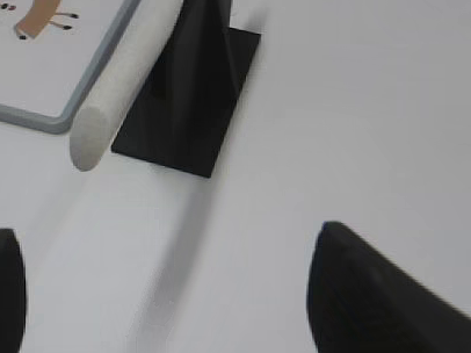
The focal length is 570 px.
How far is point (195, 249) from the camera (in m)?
0.38
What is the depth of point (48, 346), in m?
0.34
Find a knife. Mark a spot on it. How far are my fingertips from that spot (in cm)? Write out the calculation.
Where the fingertips would meet: at (170, 272), depth ≈ 12.1 cm
Knife: at (133, 80), depth ≈ 27.5 cm
Ahead = object depth - fingertip depth = 27.5 - 12.1 = 15.4 cm
Right of the fingertips ≈ -1.9 cm
Down from the fingertips ≈ -6.0 cm
Straight-line distance = √(ahead² + right² + down²) = √(15.4² + (-1.9)² + (-6.0)²) = 16.6 cm
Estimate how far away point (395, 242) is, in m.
0.39
